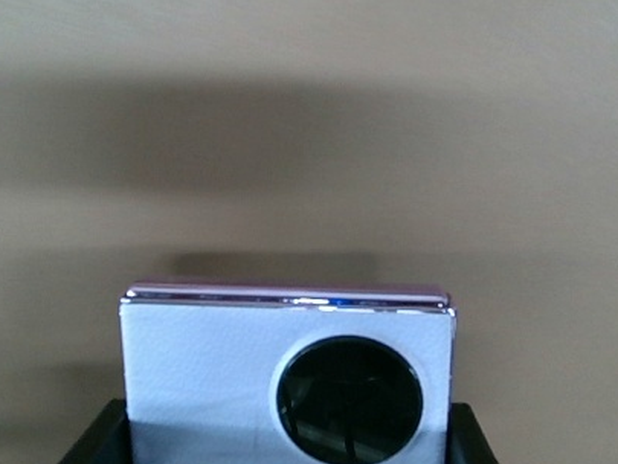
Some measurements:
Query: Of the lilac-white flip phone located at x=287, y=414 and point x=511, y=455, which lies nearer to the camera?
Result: lilac-white flip phone located at x=287, y=414
